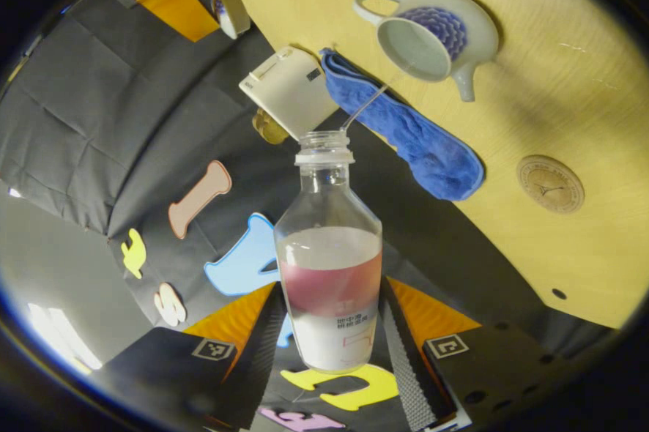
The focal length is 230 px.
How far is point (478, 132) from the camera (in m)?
0.232
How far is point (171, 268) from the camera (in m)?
0.562
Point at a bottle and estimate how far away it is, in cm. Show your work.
Location: (327, 229)
Edges: (276, 251), (382, 251)
Apparent size = 382 - 276 = 106 px
True size: about 5.5 cm
Distance from the camera = focal length * true size / apparent size = 230 * 5.5 / 106 = 11.9 cm
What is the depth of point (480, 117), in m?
0.211
